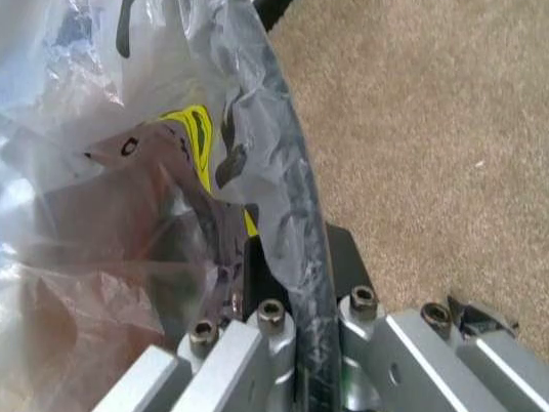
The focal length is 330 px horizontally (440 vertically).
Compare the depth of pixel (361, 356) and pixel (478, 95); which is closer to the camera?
Pixel (361, 356), by the look of it.
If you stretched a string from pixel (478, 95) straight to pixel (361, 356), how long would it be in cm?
I'd say 38.0 cm.
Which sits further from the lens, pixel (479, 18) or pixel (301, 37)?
Farther: pixel (301, 37)
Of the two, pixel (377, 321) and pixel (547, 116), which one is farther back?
Pixel (547, 116) is more distant.
